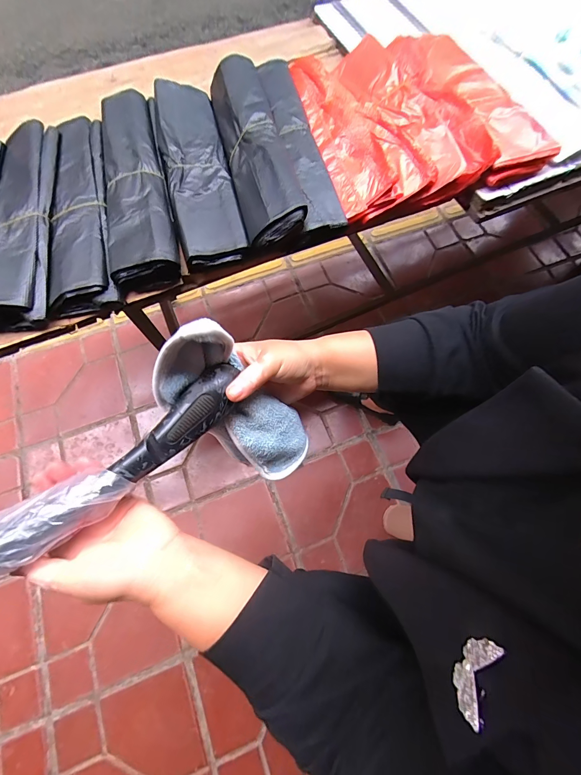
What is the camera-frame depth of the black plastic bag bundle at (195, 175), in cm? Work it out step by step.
Edge pixels: (171, 81), (217, 266)
Actual size across the view ≈ 27.3 cm
Size in the image = √((217 - 171)² + (266 - 81)²) = 191 px
Focal length ≈ 320 px
Distance from the camera = focal length × actual size / size in the image = 320 × 27.3 / 191 = 45.7 cm
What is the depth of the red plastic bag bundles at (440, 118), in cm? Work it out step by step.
Edge pixels: (344, 216), (560, 146)
Actual size across the view ≈ 34.8 cm
Size in the image = √((560 - 344)² + (216 - 146)²) = 227 px
Distance from the camera = focal length × actual size / size in the image = 320 × 34.8 / 227 = 49.1 cm
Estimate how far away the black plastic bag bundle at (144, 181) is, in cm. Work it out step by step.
Edge pixels: (123, 90), (149, 290)
Actual size across the view ≈ 28.8 cm
Size in the image = √((149 - 123)² + (290 - 90)²) = 202 px
Distance from the camera = focal length × actual size / size in the image = 320 × 28.8 / 202 = 45.6 cm
